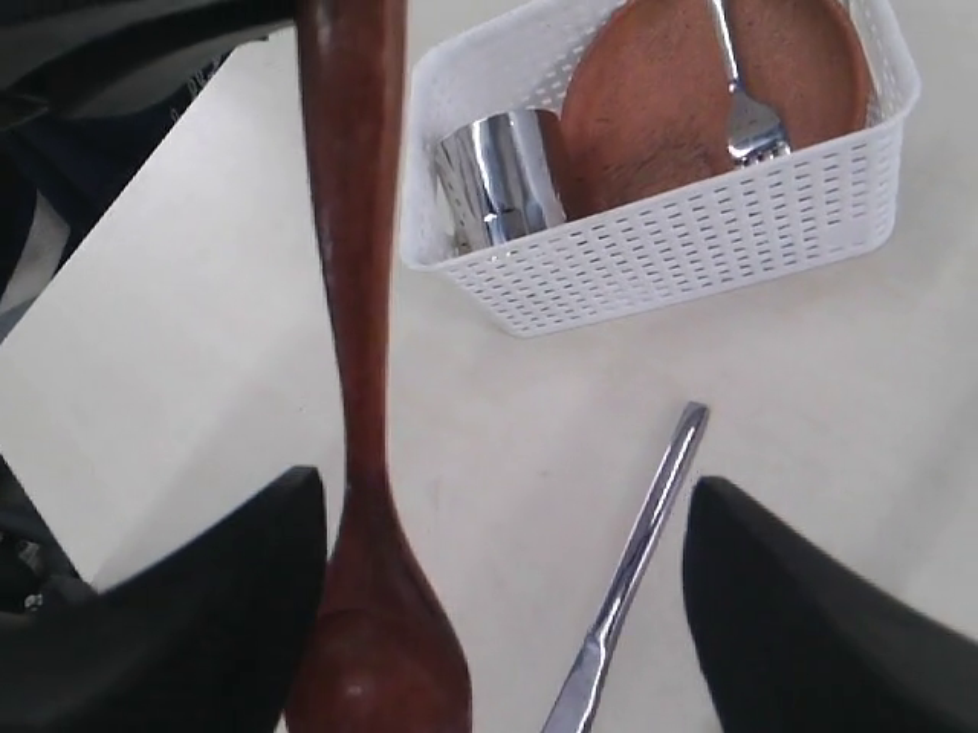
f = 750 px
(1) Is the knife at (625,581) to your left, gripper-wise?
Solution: No
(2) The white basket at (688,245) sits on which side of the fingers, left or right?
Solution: Right
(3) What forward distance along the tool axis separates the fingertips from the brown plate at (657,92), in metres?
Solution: ~0.295 m
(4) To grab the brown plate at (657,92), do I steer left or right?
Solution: Right
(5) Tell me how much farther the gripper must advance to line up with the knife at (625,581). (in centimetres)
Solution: ~16.4 cm
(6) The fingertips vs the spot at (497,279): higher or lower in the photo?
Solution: Lower
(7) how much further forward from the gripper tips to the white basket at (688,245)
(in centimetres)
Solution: ~21.5 cm
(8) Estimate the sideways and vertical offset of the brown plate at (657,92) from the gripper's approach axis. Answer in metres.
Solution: 0.087 m right and 0.056 m up
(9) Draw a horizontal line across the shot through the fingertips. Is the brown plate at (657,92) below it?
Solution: No
